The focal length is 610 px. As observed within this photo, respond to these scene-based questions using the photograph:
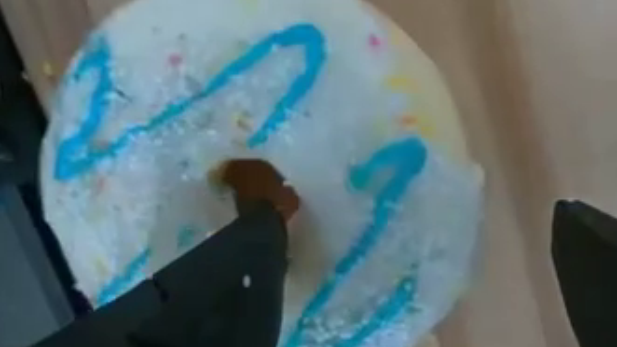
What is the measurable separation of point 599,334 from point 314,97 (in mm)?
56

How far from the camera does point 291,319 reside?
10.8 centimetres

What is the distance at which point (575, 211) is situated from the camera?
3.85 inches

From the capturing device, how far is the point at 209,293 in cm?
7.4

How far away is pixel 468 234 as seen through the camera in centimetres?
10.0

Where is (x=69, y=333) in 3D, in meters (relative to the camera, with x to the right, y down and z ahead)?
(-0.024, 0.016, 0.067)

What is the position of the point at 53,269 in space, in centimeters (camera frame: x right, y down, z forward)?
(-6.2, 2.3, 15.6)

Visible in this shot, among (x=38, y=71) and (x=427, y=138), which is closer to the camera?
(x=427, y=138)

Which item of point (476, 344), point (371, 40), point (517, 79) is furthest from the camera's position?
point (476, 344)

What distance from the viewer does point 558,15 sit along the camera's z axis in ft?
0.350

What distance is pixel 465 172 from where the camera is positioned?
9.7 centimetres

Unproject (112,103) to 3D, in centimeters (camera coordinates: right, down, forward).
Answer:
(-3.2, -1.2, 10.3)

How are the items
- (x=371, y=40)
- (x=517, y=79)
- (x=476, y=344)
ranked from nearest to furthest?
(x=371, y=40) < (x=517, y=79) < (x=476, y=344)

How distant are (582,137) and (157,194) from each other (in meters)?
0.080

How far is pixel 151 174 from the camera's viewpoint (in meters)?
0.105

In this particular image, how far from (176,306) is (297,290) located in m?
0.039

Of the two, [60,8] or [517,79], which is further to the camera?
[60,8]

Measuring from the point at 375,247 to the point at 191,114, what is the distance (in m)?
0.037

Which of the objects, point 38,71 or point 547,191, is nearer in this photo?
point 547,191

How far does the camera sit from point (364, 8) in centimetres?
9.5

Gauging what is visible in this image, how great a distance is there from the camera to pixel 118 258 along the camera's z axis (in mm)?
112

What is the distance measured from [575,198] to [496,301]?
2.8 centimetres
